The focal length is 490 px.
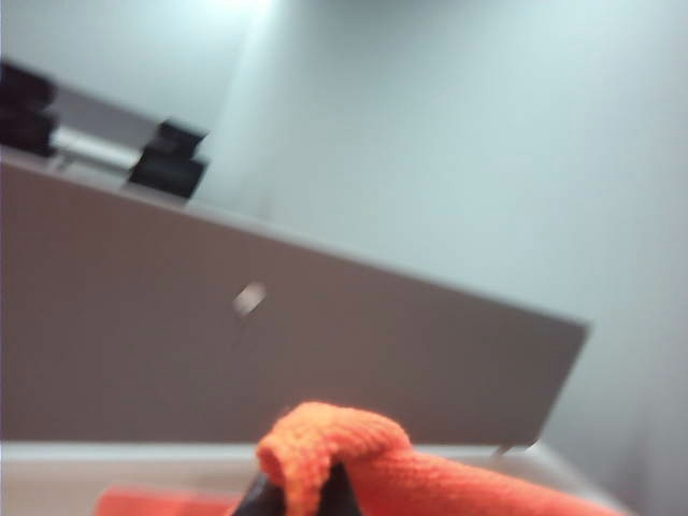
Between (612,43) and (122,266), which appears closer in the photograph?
(122,266)

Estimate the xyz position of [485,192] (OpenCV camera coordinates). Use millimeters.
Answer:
(449, -225, 1658)

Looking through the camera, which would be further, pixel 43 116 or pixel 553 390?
pixel 43 116

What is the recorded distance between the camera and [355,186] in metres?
2.236

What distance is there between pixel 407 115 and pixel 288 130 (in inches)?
38.76

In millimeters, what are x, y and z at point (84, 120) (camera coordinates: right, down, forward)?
(-1722, -887, 3145)

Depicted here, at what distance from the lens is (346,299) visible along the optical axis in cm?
69.3

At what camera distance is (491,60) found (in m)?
1.768

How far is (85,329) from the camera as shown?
0.530 m

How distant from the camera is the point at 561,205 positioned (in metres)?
1.435

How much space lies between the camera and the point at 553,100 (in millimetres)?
1535

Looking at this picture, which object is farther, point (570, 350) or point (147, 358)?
point (570, 350)

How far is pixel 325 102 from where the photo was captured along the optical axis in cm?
258.9

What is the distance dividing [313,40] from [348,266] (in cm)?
250.1

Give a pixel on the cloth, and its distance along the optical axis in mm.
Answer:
[334,441], 93 mm

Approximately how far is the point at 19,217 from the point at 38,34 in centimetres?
314.7

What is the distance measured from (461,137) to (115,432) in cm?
153.7

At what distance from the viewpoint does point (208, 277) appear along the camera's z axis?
0.578 metres
